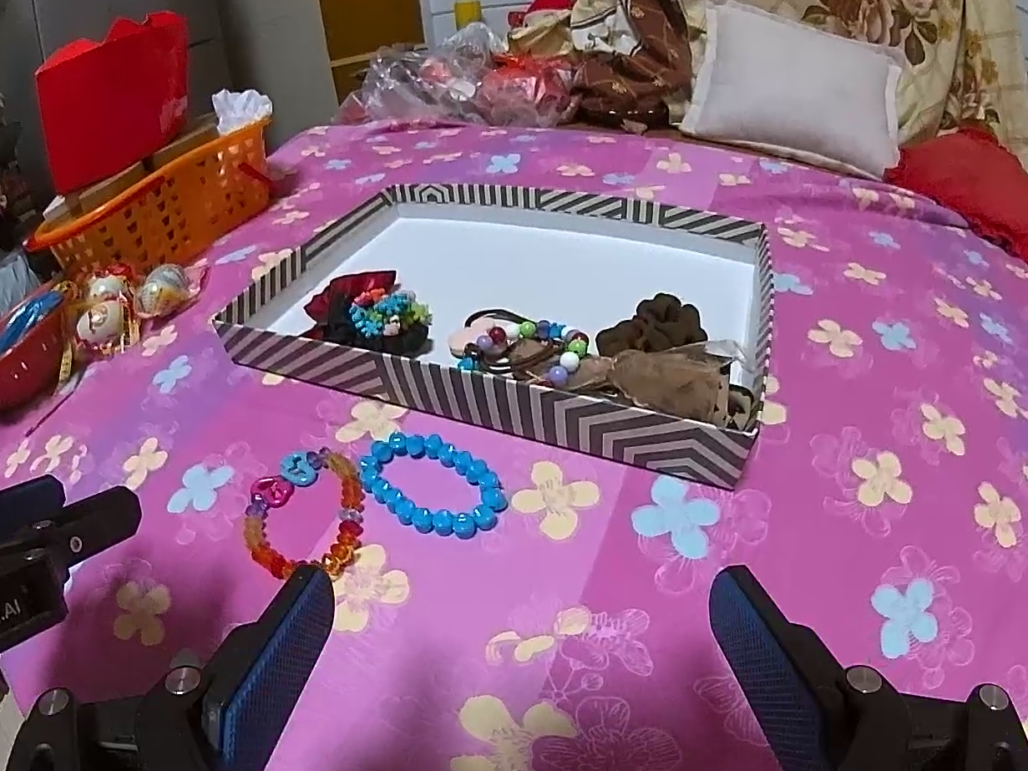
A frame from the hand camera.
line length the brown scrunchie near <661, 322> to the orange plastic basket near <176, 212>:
515 millimeters
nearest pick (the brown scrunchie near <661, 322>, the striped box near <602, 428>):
the striped box
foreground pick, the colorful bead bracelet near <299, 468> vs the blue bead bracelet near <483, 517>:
the blue bead bracelet
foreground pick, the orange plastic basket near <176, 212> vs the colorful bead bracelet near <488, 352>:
the colorful bead bracelet
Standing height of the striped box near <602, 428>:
31 millimeters
